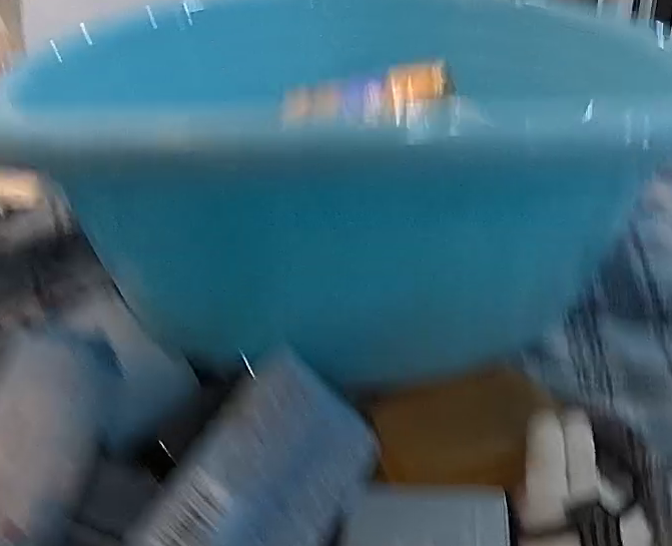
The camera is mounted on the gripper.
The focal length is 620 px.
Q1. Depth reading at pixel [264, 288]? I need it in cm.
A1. About 17.0 cm.

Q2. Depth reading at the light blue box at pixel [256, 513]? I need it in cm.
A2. About 15.3 cm.

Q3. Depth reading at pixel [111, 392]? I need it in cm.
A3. About 20.0 cm.

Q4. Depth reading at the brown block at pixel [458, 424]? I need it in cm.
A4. About 19.1 cm.

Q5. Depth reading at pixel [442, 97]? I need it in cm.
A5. About 26.2 cm.

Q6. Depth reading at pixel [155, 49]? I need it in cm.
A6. About 31.7 cm.

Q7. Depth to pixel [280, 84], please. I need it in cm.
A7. About 36.4 cm.

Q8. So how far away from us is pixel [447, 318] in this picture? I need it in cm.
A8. About 18.3 cm.

